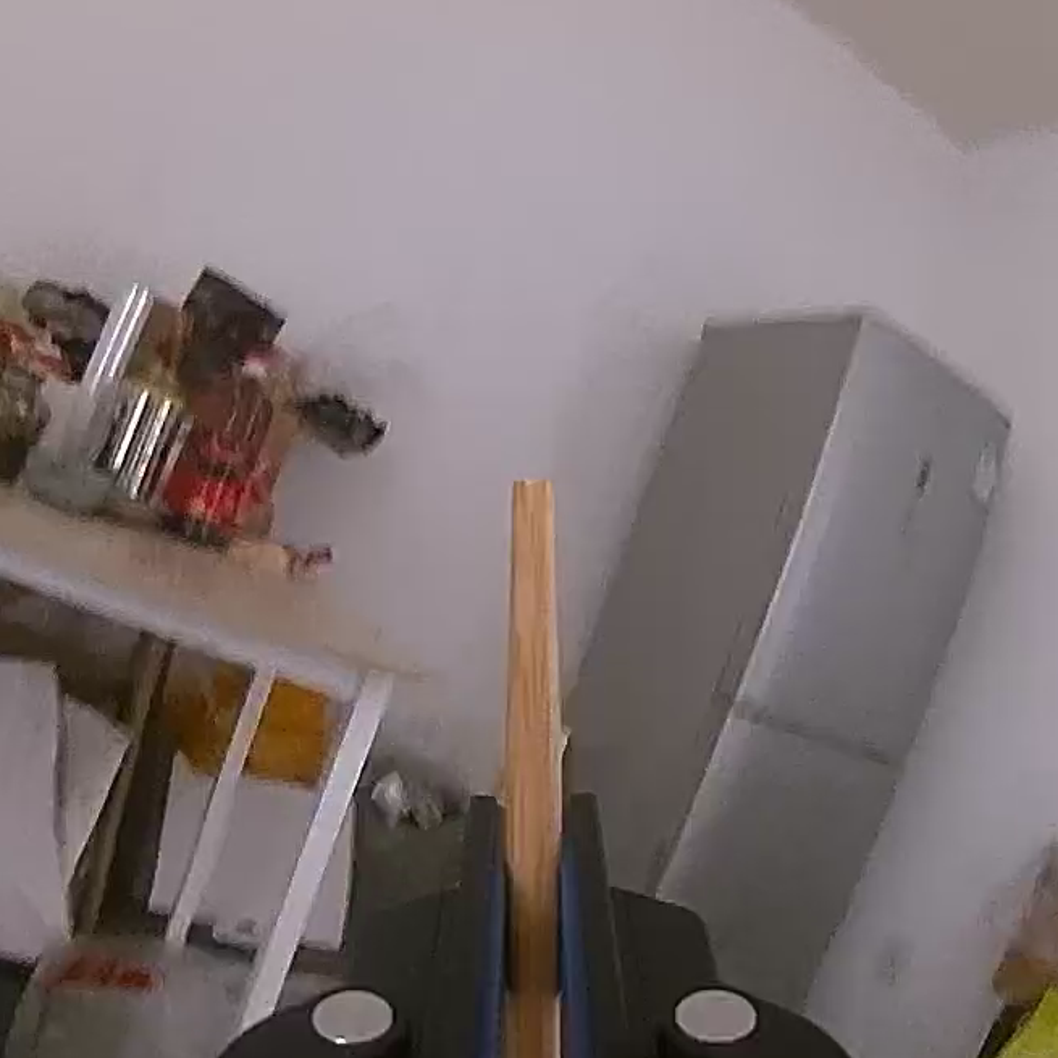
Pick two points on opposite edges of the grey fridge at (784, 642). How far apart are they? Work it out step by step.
Physical size ~ 83.4 cm
Edge pixels: (612, 578), (929, 697)
Size in pixels = sqrt((929 - 612)**2 + (697 - 578)**2) = 339 px
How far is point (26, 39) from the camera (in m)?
1.731
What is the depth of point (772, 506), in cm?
209.6
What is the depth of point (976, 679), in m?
2.222
